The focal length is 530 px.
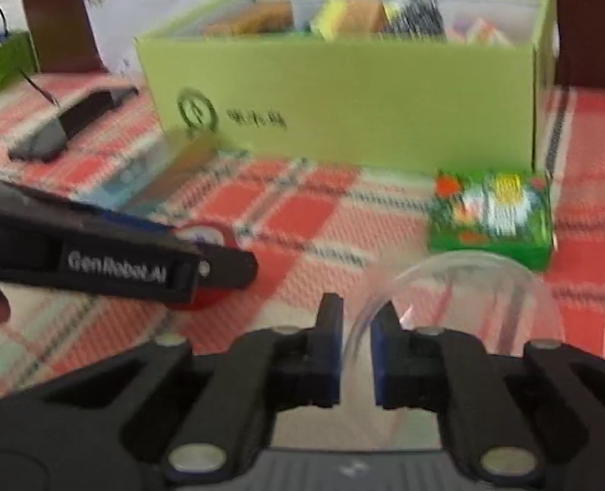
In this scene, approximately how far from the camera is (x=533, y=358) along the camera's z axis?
8.3cm

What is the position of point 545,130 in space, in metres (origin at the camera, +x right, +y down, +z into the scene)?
(0.162, -0.075, 0.323)

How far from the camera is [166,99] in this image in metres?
0.372

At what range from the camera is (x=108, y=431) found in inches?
2.52

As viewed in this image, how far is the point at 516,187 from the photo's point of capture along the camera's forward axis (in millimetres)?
258

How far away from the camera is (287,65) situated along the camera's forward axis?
0.302m

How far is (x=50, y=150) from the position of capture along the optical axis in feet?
1.399

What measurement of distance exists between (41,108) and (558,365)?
604 mm

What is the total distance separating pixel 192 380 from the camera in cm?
8.7

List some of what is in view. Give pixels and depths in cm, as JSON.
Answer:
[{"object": "green box", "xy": [352, 87], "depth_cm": 29.0}]

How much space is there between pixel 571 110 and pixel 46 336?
36.6 centimetres

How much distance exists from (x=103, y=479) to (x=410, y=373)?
0.058m

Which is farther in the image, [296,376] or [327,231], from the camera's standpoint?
[327,231]

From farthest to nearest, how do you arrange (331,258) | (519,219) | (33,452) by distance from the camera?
(331,258), (519,219), (33,452)

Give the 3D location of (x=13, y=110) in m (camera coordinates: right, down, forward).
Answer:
(-0.355, -0.151, 0.563)

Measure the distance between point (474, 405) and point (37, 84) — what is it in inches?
28.95

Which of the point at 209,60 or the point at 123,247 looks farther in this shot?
the point at 209,60

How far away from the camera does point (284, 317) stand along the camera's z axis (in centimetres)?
24.6
